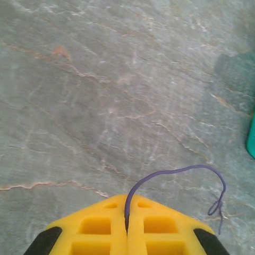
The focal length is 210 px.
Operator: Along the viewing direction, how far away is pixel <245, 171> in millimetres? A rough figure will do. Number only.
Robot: 306
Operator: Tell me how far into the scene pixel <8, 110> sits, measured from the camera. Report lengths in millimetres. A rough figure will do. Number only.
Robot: 180
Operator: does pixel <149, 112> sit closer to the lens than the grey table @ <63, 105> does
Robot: no
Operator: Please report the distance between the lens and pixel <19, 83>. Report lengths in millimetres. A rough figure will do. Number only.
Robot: 189
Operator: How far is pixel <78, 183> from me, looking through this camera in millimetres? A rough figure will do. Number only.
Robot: 193
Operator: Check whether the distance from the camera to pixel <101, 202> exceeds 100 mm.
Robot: no
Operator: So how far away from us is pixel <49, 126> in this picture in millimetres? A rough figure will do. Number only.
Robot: 193
